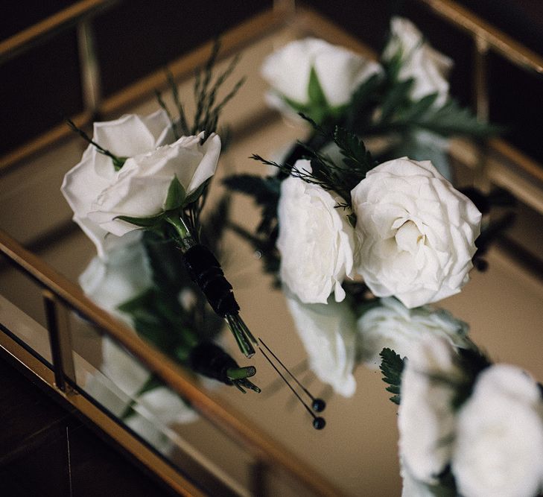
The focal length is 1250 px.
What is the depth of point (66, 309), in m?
0.41
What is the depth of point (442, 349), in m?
0.37
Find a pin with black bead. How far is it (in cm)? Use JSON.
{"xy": [316, 418], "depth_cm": 42.7}
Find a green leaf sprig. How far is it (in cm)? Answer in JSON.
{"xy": [392, 372], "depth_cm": 41.4}
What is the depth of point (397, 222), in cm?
41.6
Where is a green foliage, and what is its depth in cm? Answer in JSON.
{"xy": [330, 168], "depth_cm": 42.9}
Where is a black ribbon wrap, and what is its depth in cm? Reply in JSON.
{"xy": [211, 279], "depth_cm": 42.4}
